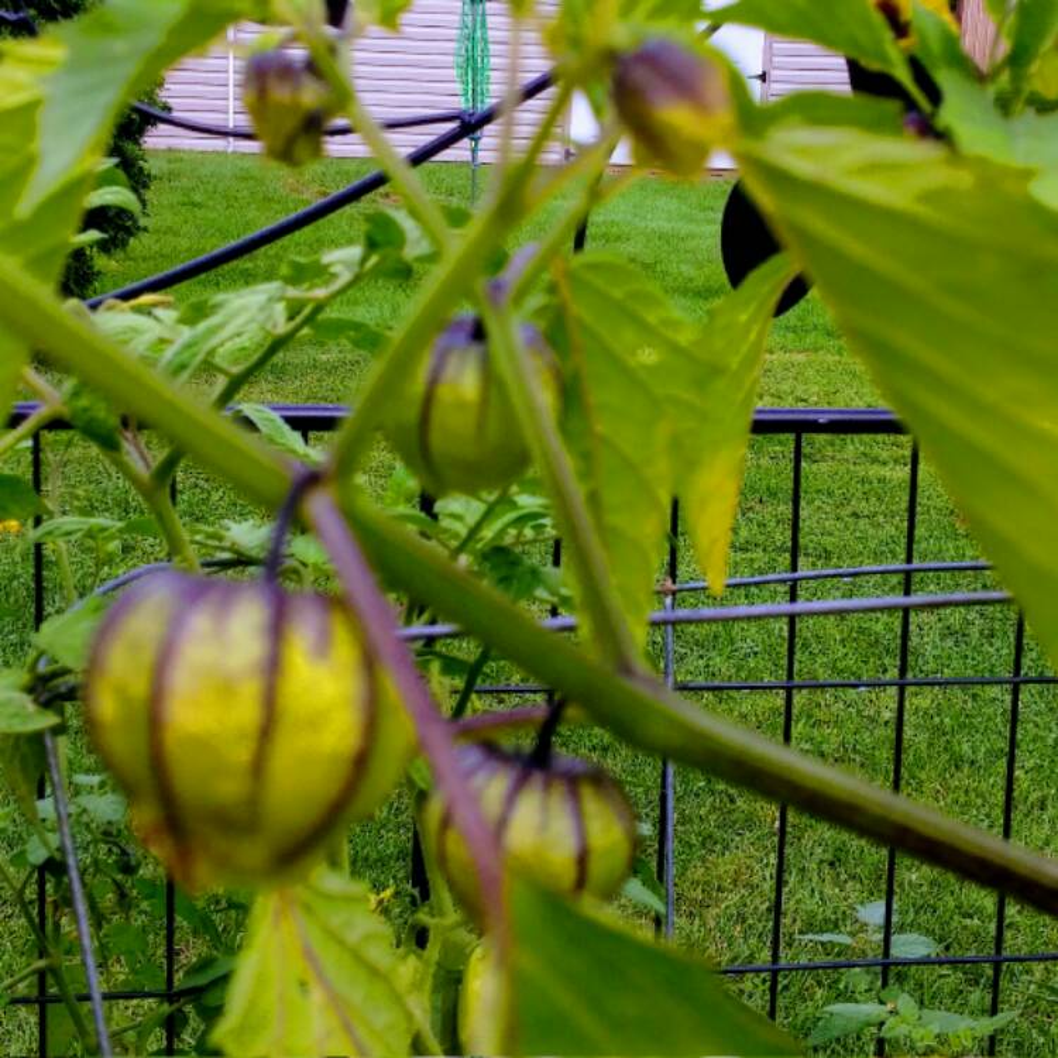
How far is pixel <327, 706> from where the picture was taken? Use inches. No need to be exact.
11 inches

i need the depth for the thick plant stem near <411, 696>
Use inches. No need to be exact.
11 inches

Tell me the distance from the viewpoint to pixel <336, 655>. Use inches. No need to be exact.
11 inches

Which has the larger distance to the camera, the tomatillo fruit near <538, 824> or the large green leaf near <659, 412>?
the large green leaf

Camera-to-green stem near <440, 299> range? Use inches. No need to be exact.
11 inches

Quick sanity check: pixel <662, 316> more than 7 inches out from the camera? Reply YES or NO.
YES

